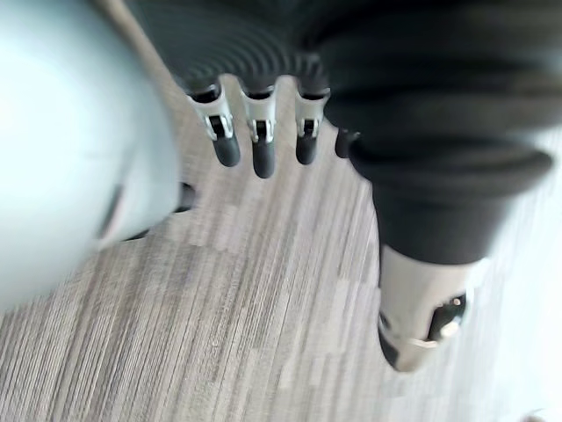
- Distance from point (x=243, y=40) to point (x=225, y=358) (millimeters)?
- roughly 713 mm
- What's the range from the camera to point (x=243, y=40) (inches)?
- The depth is 2.7 in.
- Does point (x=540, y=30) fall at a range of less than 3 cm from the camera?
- no
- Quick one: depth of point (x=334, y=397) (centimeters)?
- Depth: 86.5 cm.
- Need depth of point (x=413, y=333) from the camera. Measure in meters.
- Depth: 0.077 m.
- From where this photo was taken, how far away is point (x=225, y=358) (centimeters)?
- Point (x=225, y=358) sits about 64.9 cm away.
